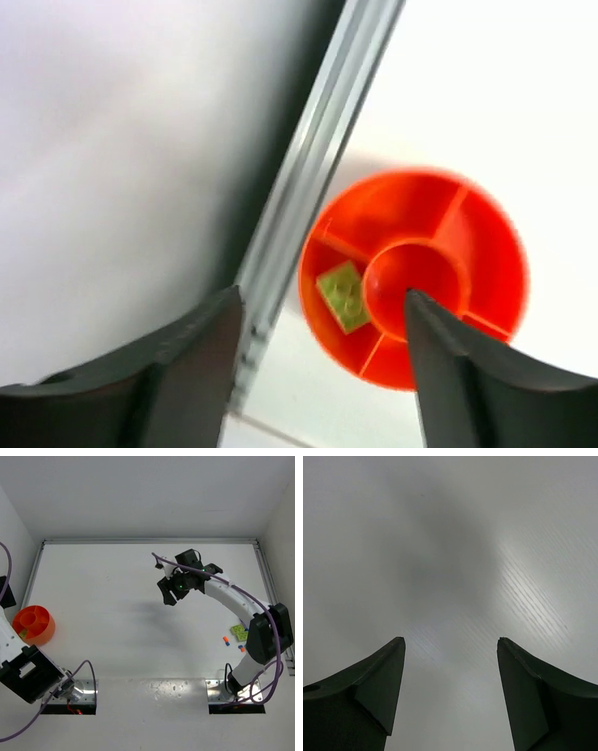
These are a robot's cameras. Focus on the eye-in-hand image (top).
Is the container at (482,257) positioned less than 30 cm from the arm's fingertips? yes
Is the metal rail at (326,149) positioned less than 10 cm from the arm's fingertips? no
